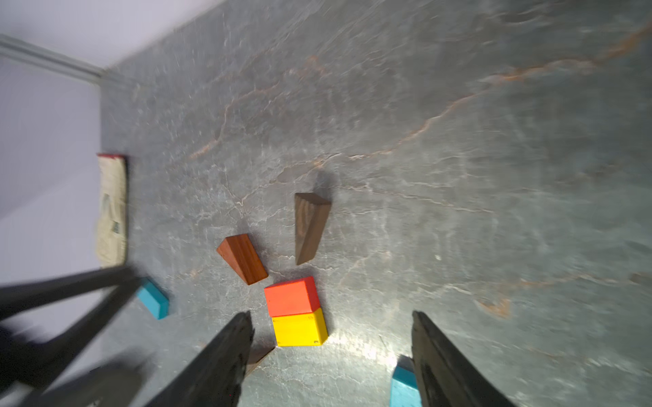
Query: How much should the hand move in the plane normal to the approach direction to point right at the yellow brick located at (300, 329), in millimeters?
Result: 27 mm to the left; 119 mm down.
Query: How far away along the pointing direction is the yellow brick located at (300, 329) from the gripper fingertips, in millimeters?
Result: Around 85 mm.
